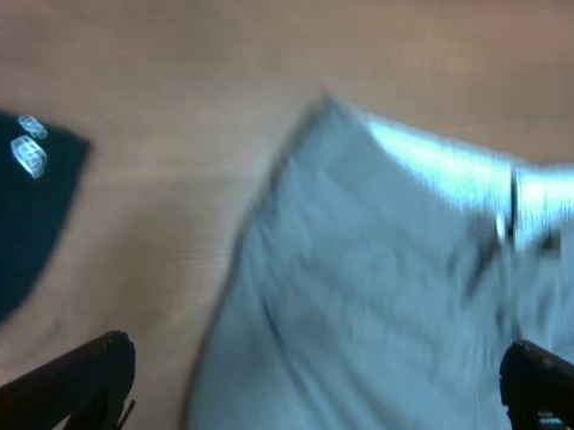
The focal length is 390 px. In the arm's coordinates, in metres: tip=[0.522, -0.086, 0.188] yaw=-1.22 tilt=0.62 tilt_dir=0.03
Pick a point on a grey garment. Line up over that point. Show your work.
Grey garment: at (384, 299)
Spot straight below the gripper: (260, 294)
Offset right in the image ~ 0.095 m
Offset up in the image ~ -0.005 m
Image right, in the arm's axes = (cos(yaw), sin(yaw)) = (cos(-1.22), sin(-1.22)) = (0.344, -0.939)
Image up, in the arm's axes = (-sin(yaw), cos(yaw)) = (0.939, 0.344)
Move = offset right * image right + offset up * image up = 0.095 * (0.344, -0.939) + (-0.005) * (0.939, 0.344) = (0.028, -0.091) m
Goal = tip + move = (0.522, -0.086) + (0.028, -0.091) = (0.550, -0.177) m
Length of the move = sqrt(0.028**2 + (-0.091)**2) = 0.095 m
Lined up to begin with (within 0.02 m)? 0.095 >= 0.02, so no
